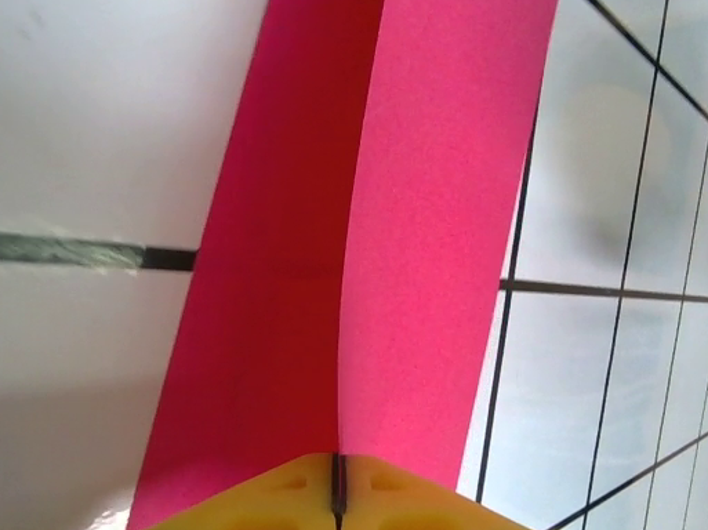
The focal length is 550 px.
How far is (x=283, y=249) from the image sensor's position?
0.11 metres

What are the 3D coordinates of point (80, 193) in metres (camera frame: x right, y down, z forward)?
(-0.041, -0.011, 0.081)

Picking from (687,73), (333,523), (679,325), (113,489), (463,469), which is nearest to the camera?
(333,523)

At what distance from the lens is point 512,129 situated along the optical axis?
164 millimetres

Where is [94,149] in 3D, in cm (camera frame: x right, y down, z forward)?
(-4.0, -1.8, 8.2)

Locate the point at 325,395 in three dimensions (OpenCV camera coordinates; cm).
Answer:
(-0.6, 2.8, 11.7)

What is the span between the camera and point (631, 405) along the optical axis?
0.28 meters

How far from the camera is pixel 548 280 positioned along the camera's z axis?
7.64 inches

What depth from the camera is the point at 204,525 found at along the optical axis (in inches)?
2.63

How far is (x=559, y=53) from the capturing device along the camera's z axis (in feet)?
0.59

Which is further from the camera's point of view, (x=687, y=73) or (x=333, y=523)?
(x=687, y=73)

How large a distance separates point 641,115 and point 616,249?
0.191 ft

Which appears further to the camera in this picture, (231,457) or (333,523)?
(231,457)

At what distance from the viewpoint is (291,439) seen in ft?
0.36

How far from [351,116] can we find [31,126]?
6.4 cm

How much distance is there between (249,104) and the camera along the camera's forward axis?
100 millimetres

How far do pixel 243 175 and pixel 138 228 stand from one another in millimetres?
22

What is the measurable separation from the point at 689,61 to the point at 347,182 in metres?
0.24

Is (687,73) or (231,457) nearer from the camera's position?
(231,457)

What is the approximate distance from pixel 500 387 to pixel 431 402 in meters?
0.04

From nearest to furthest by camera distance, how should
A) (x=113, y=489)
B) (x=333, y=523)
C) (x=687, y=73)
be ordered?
1. (x=333, y=523)
2. (x=113, y=489)
3. (x=687, y=73)

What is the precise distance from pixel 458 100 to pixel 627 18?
0.384 ft

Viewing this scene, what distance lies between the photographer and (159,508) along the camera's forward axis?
0.10 meters
